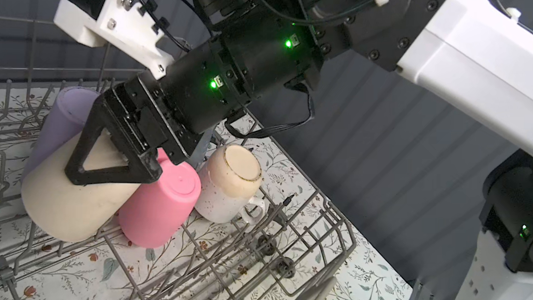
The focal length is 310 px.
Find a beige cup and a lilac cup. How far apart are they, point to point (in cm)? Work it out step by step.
Beige cup: at (231, 168), depth ≈ 44.3 cm
Lilac cup: at (66, 120), depth ≈ 30.7 cm
Offset across the image ≈ 17.1 cm
Depth offset = 44.3 - 30.7 = 13.6 cm
Total distance = √(offset across the image² + depth offset²) = √(17.1² + 13.6²) = 21.8 cm
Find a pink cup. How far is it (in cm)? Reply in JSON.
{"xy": [158, 207], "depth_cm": 36.1}
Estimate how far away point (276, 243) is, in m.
0.592
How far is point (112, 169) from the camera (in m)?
0.244
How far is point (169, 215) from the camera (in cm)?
36.6
